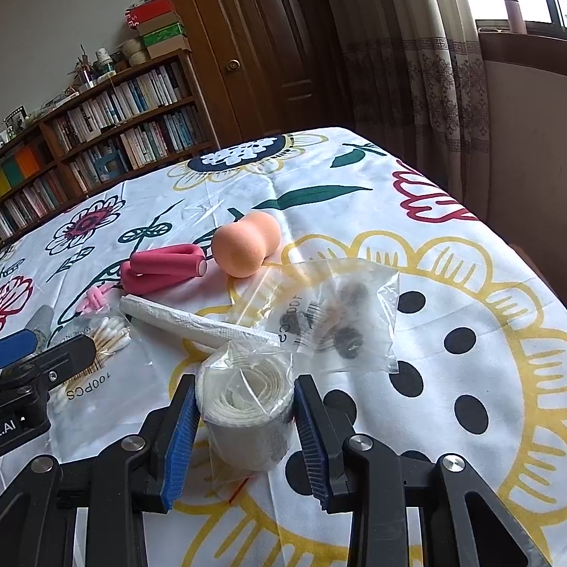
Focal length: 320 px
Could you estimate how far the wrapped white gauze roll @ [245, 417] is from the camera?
0.097 meters
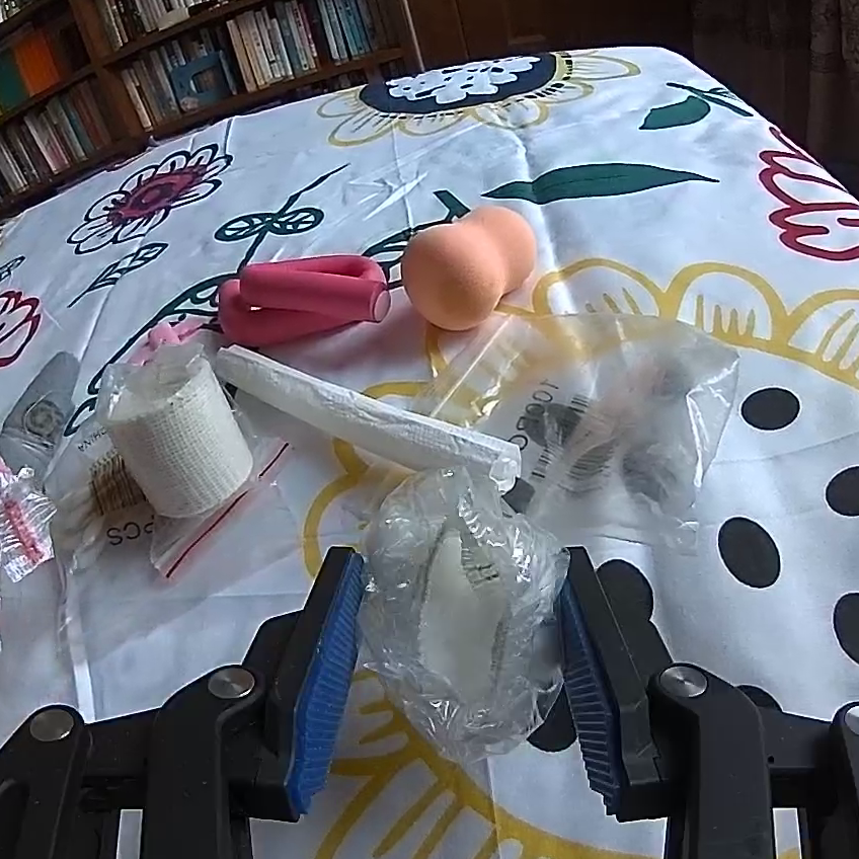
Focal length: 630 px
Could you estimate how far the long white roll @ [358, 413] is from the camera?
0.187 meters
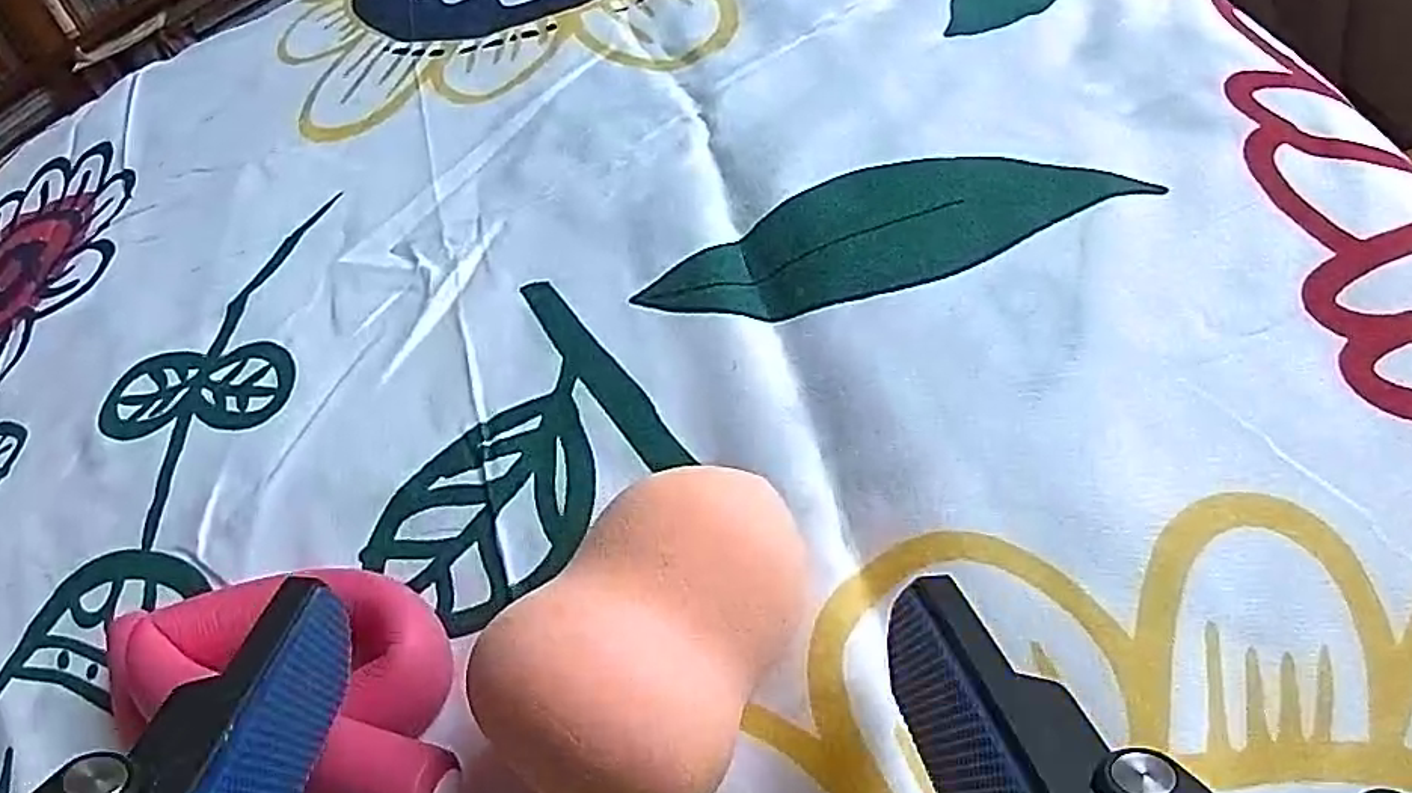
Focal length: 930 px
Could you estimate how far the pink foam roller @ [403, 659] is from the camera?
0.141 meters
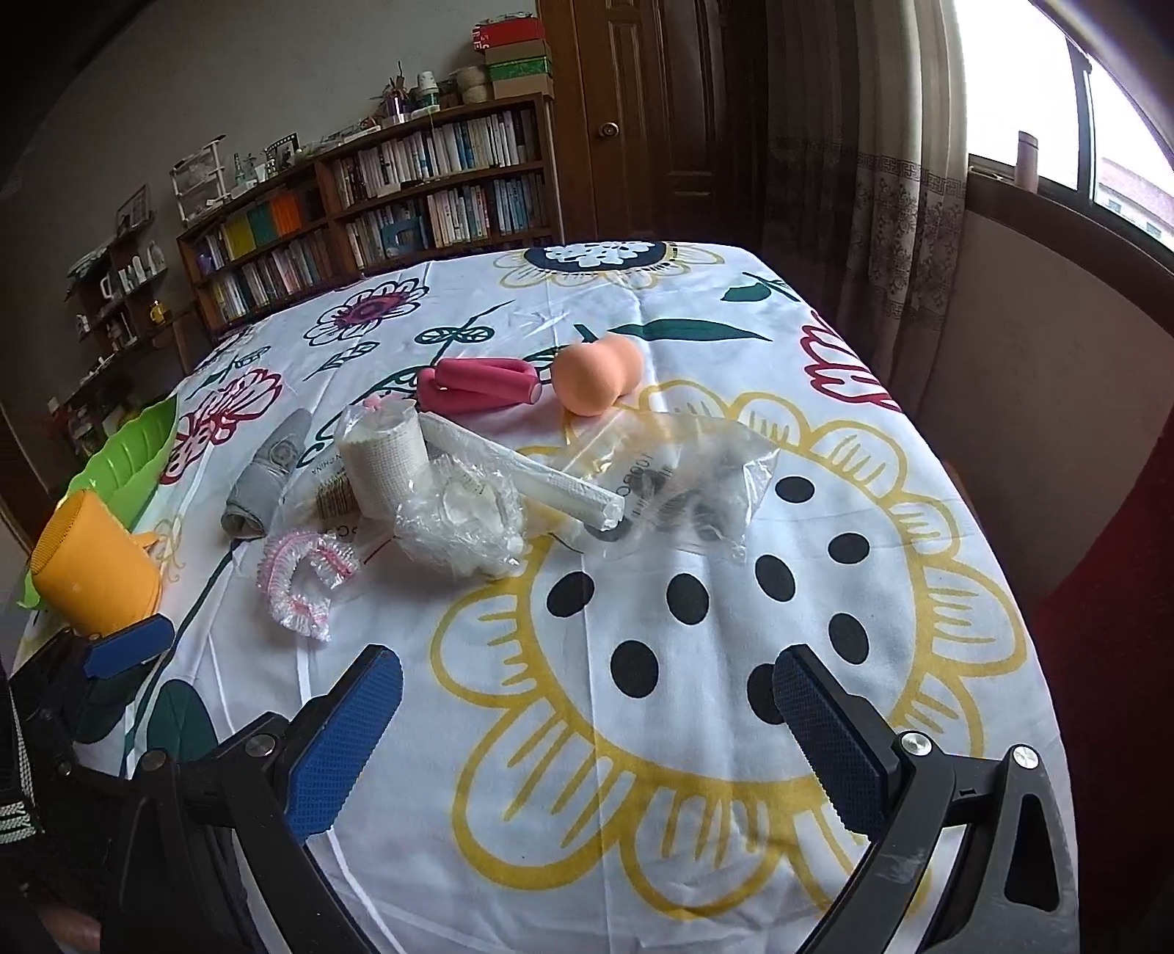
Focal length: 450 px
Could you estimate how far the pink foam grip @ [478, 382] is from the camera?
0.232 meters
